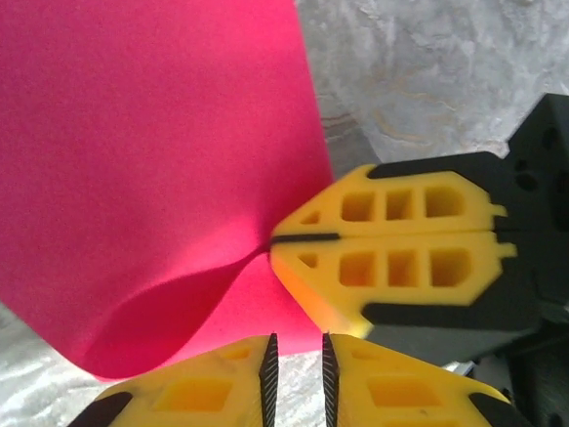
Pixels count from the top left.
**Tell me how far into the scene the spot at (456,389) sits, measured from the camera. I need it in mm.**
Roughly 62 millimetres from the viewpoint.

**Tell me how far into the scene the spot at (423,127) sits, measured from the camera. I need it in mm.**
Roughly 167 millimetres from the viewpoint.

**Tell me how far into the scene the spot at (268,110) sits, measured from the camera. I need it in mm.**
Roughly 111 millimetres from the viewpoint.

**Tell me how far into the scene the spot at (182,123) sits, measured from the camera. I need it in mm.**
Roughly 95 millimetres from the viewpoint.

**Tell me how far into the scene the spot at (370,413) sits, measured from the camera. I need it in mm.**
Roughly 56 millimetres from the viewpoint.

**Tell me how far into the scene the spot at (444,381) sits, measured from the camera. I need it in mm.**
Roughly 65 millimetres from the viewpoint.

